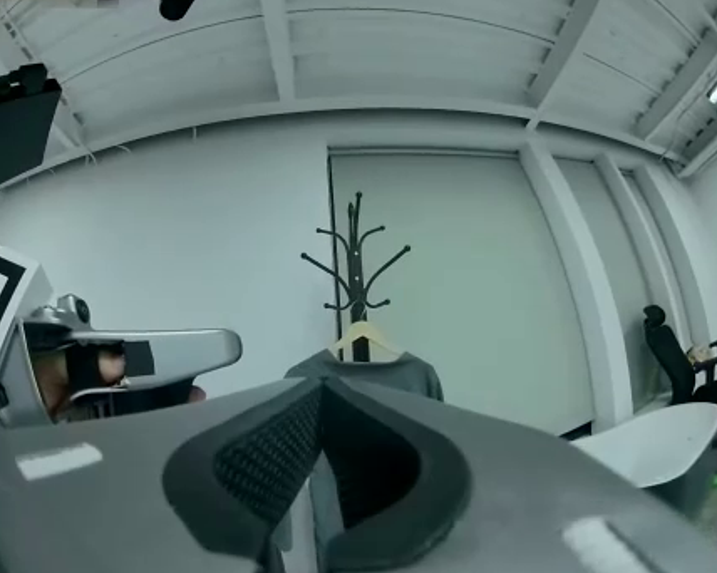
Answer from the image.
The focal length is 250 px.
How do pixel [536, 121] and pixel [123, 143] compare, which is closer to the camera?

pixel [123, 143]

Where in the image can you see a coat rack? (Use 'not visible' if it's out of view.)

[354, 258]

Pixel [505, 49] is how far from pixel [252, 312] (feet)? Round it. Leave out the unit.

8

